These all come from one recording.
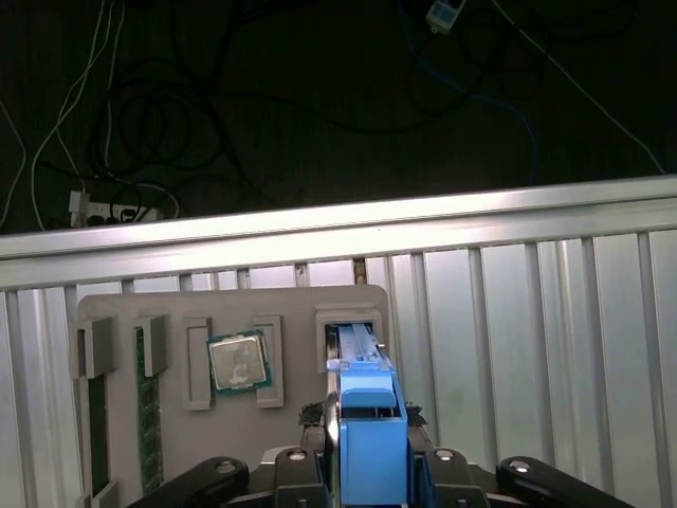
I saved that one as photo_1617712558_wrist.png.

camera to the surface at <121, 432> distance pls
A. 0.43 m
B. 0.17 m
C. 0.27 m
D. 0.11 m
C
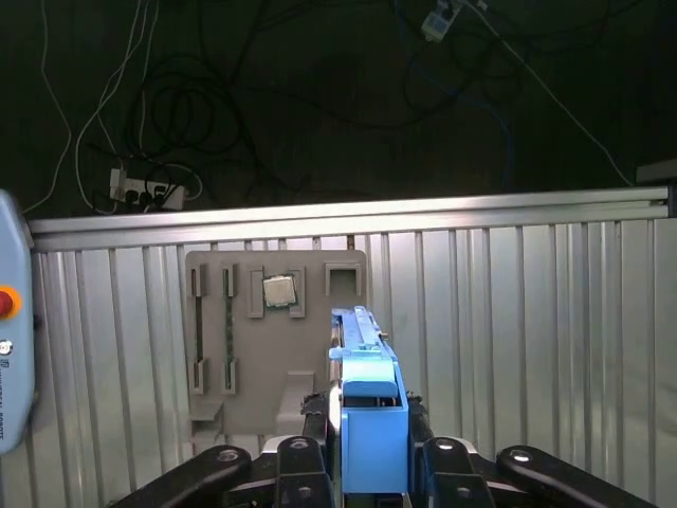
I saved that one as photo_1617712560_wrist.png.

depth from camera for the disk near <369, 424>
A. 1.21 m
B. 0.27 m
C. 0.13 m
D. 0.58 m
C
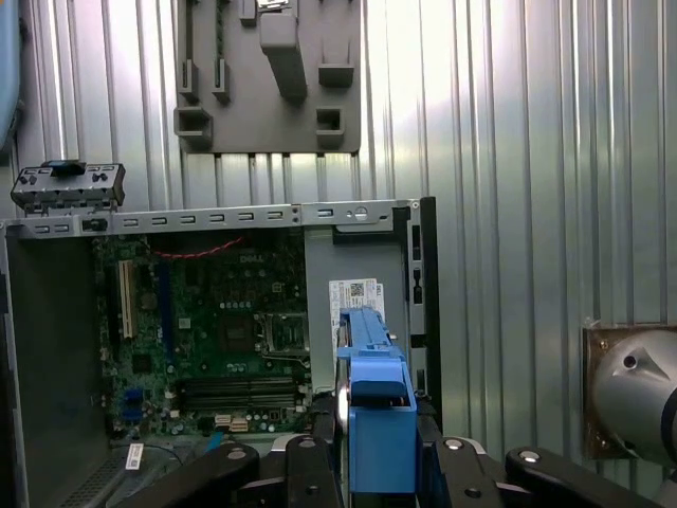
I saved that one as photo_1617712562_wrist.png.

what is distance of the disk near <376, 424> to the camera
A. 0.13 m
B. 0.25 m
A
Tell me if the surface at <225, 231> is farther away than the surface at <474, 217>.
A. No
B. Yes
A
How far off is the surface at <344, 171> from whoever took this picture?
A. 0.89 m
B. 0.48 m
B
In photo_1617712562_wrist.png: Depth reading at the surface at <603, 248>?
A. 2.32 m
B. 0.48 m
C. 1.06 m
B
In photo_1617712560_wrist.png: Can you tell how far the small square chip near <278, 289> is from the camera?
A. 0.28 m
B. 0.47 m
B
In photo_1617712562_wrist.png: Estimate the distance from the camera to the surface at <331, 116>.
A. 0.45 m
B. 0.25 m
A
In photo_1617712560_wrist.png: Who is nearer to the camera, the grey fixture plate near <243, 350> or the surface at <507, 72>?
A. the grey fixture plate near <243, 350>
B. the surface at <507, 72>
A
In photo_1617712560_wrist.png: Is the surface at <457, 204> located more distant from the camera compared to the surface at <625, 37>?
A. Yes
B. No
B
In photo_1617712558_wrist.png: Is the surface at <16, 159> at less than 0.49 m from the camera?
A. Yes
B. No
B
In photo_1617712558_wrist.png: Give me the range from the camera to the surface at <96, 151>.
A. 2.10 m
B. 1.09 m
B
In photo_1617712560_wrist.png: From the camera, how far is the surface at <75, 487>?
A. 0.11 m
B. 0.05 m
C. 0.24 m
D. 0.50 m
D
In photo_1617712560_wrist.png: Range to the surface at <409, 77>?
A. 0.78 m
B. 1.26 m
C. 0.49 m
B
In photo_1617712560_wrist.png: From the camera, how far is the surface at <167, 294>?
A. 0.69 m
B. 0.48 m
B
